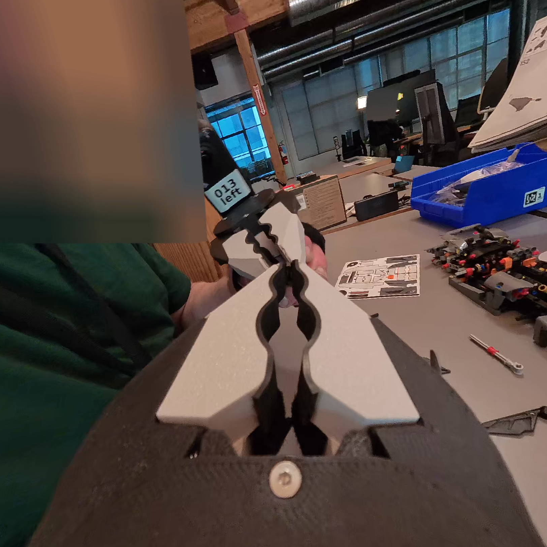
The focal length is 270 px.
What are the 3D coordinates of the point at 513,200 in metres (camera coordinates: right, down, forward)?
(0.484, -0.143, 0.528)

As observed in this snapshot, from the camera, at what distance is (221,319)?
0.09m

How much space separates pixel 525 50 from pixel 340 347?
63.2 centimetres

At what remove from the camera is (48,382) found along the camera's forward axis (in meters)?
0.21

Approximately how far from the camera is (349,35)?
5.18m

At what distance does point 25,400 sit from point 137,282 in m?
0.16

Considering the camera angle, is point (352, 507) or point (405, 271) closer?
point (352, 507)

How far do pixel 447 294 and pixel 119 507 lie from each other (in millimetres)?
448

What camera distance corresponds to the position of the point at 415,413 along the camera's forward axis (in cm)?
6.1

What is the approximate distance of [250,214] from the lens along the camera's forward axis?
0.26 m

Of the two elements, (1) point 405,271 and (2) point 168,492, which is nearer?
(2) point 168,492

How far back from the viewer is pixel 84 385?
0.23m

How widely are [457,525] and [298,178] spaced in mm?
882

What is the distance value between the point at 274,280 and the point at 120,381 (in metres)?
0.24

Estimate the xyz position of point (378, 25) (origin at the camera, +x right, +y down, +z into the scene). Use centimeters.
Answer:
(193.2, -443.4, 513.3)

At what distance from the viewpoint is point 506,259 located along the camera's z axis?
335 mm

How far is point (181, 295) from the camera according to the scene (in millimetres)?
428

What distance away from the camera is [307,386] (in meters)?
0.07

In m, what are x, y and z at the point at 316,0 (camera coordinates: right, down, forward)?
(0.594, -3.606, 3.872)

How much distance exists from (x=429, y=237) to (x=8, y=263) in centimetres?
66.8
